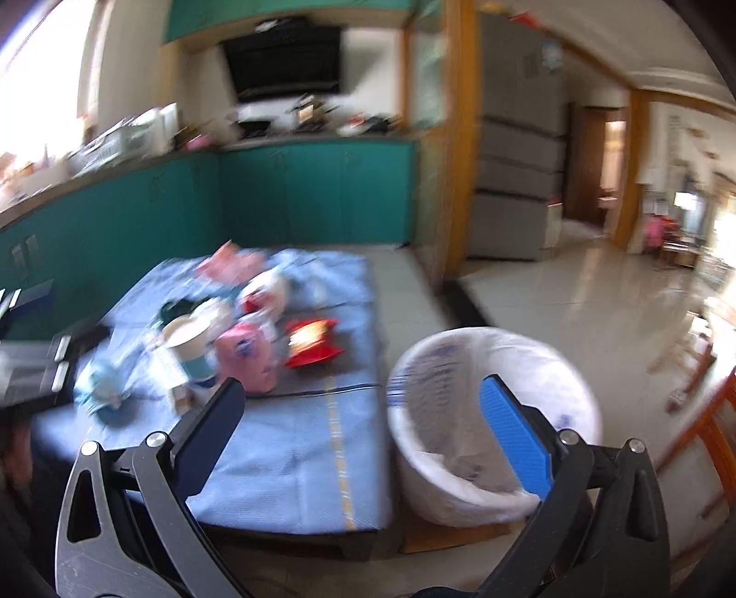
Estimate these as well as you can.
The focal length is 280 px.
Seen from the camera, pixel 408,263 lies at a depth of 1.80 m.
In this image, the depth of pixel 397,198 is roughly 1.80 m.
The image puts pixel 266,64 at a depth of 1.43 m.
